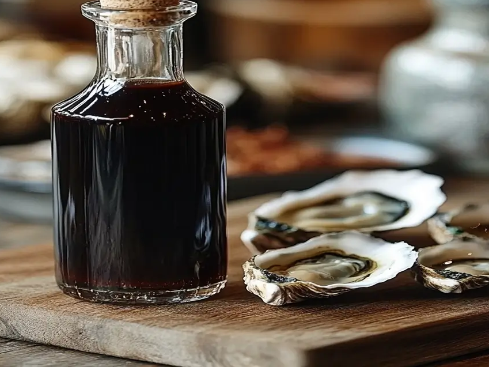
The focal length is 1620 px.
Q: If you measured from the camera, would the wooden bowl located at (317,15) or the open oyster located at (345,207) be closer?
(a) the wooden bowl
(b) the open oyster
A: (b) the open oyster
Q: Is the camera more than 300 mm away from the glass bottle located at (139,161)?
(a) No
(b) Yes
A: (b) Yes
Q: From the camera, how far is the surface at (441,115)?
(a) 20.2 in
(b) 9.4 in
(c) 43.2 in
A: (c) 43.2 in
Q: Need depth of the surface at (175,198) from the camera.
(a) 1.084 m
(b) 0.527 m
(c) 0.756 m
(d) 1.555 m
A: (c) 0.756 m
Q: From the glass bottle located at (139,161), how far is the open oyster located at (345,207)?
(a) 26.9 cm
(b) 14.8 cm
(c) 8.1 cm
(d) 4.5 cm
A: (b) 14.8 cm
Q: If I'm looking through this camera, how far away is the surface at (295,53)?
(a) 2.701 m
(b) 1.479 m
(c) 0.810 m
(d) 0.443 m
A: (b) 1.479 m
